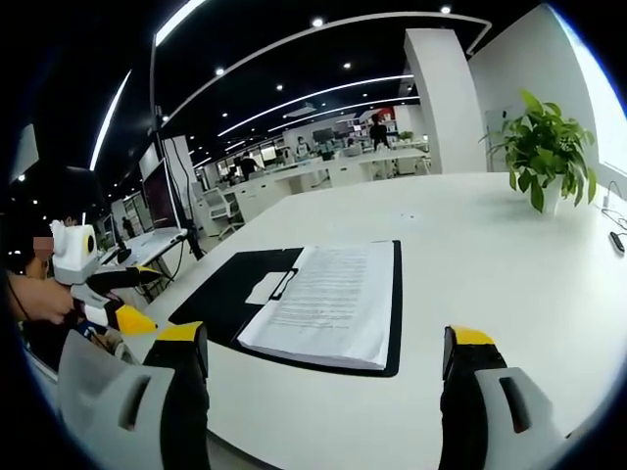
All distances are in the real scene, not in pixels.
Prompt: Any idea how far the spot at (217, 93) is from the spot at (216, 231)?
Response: Roughly 2813 millimeters.

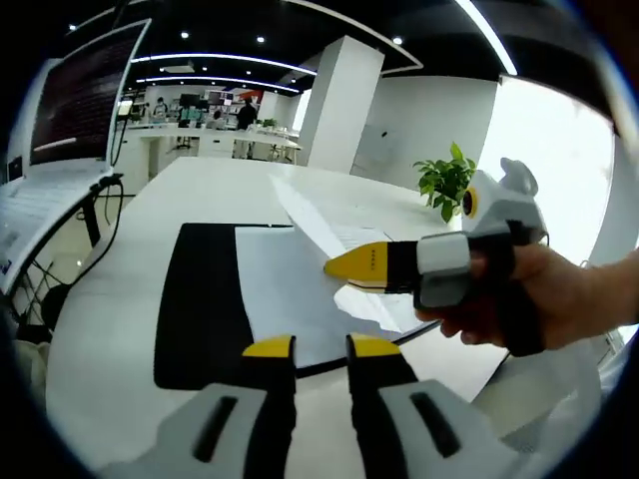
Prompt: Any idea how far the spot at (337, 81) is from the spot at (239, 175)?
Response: Roughly 2541 millimeters.

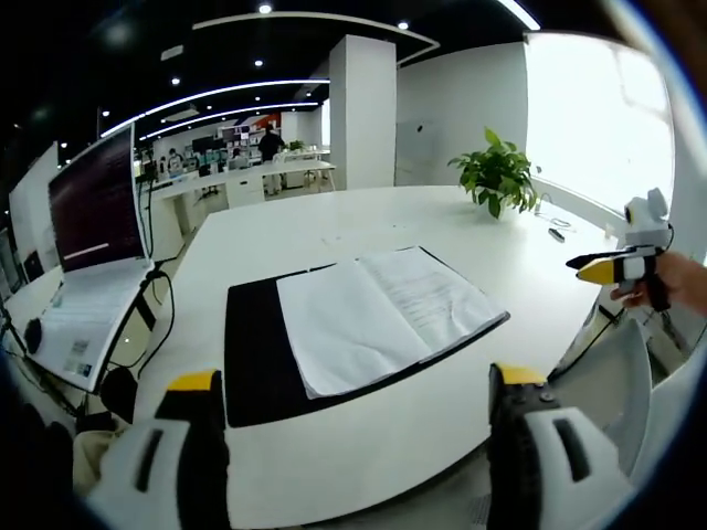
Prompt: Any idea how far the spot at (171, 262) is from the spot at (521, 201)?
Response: Roughly 3153 millimeters.

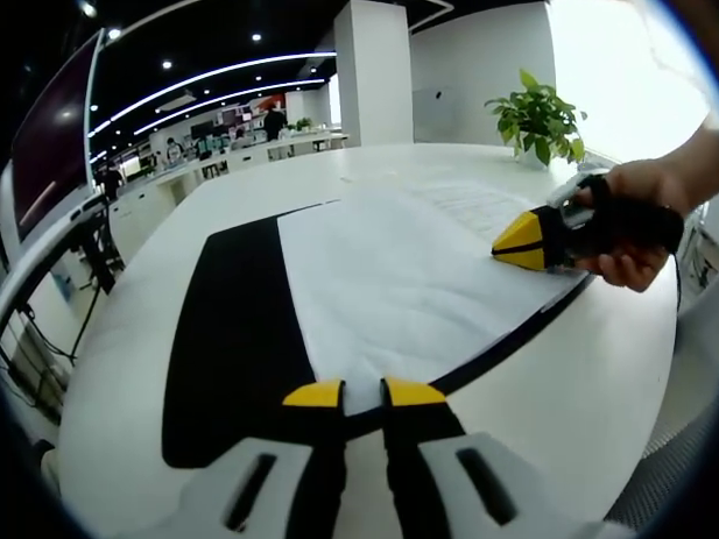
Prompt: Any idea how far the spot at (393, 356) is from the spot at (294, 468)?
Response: Roughly 95 millimeters.

